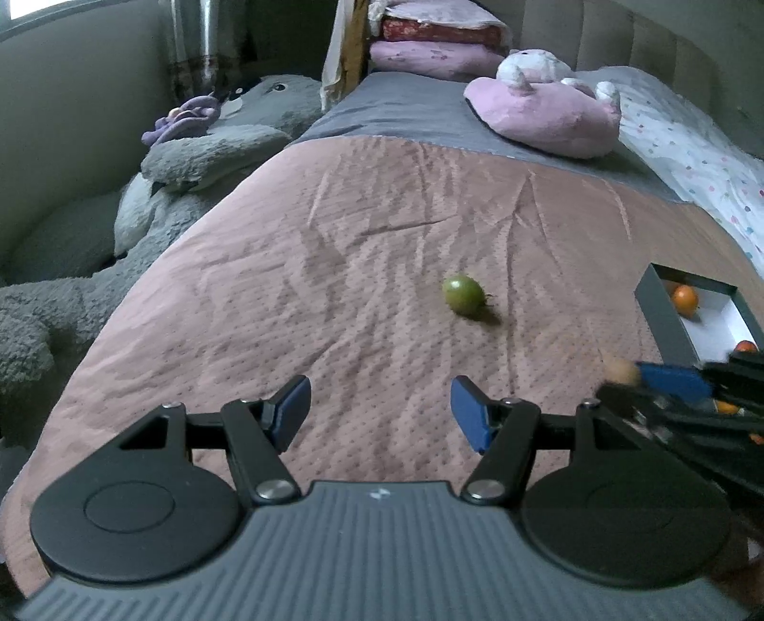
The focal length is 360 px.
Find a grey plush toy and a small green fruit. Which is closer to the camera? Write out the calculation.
Grey plush toy: pixel (215, 147), depth ≈ 70.2 cm
Small green fruit: pixel (462, 294), depth ≈ 28.0 cm
Compare the depths: 28.0 < 70.2
Closer to the camera: small green fruit
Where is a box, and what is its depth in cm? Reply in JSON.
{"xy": [661, 315], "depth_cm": 26.7}
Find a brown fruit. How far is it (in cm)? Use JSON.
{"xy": [621, 370], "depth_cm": 17.0}
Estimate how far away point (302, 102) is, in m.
1.075
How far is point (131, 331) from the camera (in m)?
0.234
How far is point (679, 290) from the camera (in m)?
0.292
